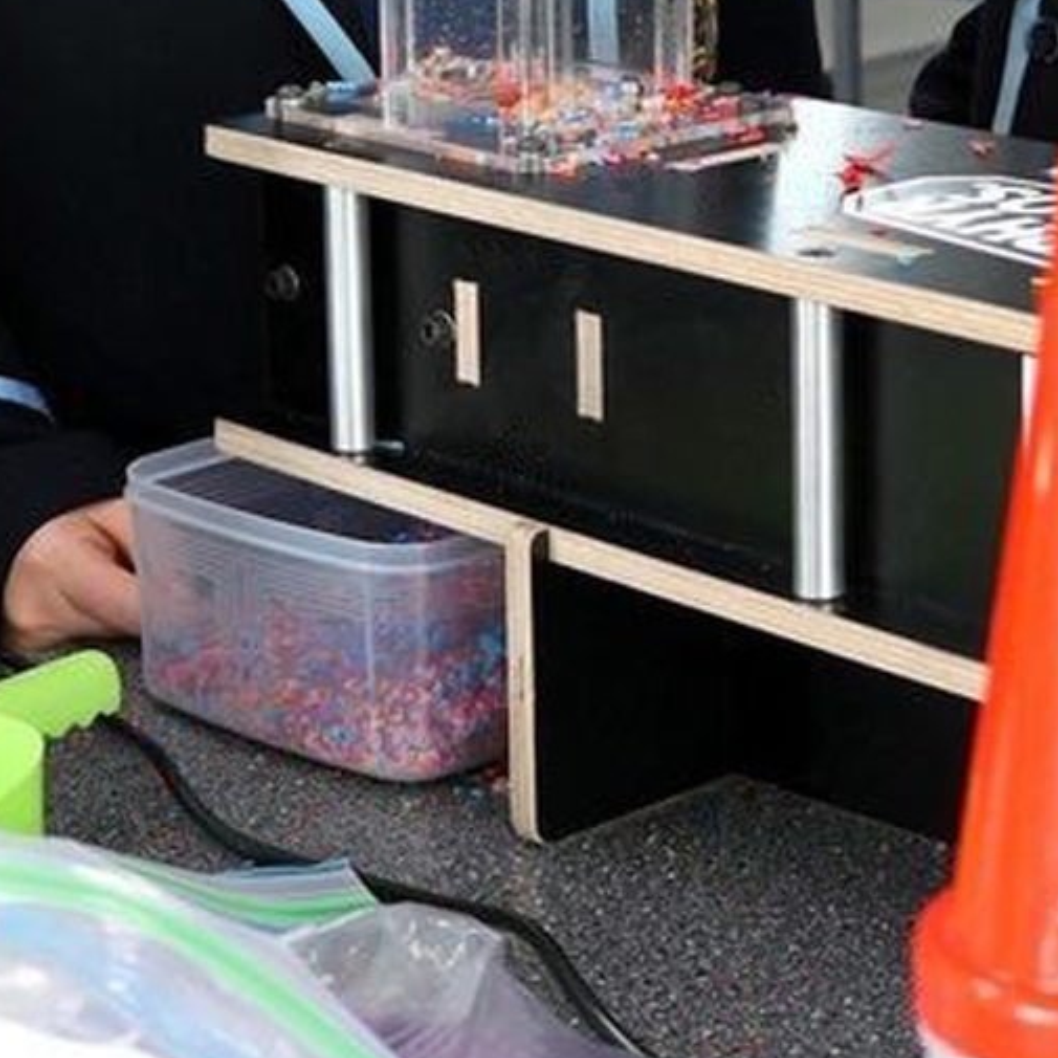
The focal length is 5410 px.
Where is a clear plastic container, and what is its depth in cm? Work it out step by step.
Position in the image: (315, 616)
Edges: (124, 493), (505, 723)
Size in pixels = sqrt((505 - 124)^2 + (723 - 493)^2) = 445 px
Real size: about 13.6 cm
Distance from the camera = focal length * real size / size in pixels = 5410 * 13.6 / 445 = 165.3 cm
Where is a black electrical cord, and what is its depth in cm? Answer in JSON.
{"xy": [482, 910], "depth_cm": 154.3}
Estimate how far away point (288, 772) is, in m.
1.657
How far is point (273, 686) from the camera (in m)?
1.667
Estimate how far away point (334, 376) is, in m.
1.650
